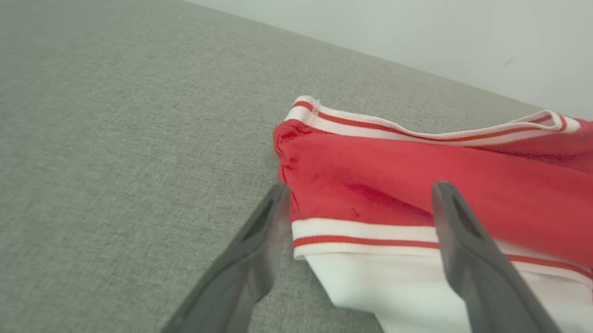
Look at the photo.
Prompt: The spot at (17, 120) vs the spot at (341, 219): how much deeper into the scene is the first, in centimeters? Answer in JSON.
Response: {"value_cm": 4.5}

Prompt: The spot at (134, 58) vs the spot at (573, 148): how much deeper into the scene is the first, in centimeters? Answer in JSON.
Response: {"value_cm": 10.2}

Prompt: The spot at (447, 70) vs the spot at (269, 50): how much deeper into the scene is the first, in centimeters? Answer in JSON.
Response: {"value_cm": 21.0}

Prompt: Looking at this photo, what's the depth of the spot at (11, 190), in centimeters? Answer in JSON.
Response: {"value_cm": 18.0}

